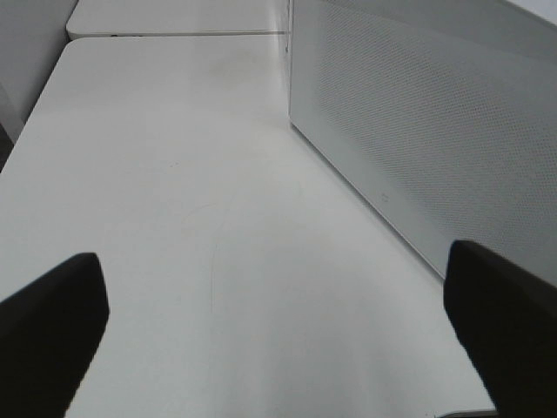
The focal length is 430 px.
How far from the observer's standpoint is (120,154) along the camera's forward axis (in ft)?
1.69

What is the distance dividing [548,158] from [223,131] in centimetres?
36.9

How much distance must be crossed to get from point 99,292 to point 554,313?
0.351 ft

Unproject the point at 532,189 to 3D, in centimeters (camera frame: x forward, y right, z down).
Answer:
(27.8, 16.4, 0.0)

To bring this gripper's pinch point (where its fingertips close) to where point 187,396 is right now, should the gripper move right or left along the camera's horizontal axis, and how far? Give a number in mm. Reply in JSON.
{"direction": "left", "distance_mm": 69}

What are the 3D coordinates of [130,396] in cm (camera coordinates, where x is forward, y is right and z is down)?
(33.4, -11.3, 15.9)

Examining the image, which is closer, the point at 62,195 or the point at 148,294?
the point at 148,294

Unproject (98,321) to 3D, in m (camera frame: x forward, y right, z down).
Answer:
(0.117, -0.048, 0.035)

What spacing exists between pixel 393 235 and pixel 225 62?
1.228 feet

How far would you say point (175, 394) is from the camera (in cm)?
33.5

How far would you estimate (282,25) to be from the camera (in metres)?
0.72

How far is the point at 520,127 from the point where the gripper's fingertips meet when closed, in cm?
22.3

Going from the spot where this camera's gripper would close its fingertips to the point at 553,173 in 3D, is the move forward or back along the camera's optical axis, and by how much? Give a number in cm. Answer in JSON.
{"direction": "forward", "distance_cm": 14.0}

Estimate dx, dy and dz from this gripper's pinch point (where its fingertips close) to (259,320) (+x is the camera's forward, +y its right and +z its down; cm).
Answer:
(25.5, -1.5, 8.2)

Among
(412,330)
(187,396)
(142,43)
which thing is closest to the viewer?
(187,396)

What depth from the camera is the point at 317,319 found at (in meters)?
0.38

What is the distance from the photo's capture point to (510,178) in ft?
0.95

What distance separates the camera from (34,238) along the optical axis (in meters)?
0.43

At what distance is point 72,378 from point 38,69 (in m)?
0.62

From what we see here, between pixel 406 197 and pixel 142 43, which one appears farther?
pixel 142 43

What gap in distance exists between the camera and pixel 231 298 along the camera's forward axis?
38.9 centimetres

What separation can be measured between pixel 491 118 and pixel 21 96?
552 mm

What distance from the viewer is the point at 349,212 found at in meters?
0.46

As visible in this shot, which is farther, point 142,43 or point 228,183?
point 142,43

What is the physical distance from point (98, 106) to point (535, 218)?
51.6 centimetres

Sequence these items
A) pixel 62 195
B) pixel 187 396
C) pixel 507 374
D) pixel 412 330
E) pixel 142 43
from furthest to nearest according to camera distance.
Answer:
pixel 142 43 → pixel 62 195 → pixel 412 330 → pixel 187 396 → pixel 507 374

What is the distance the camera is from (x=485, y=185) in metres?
0.31
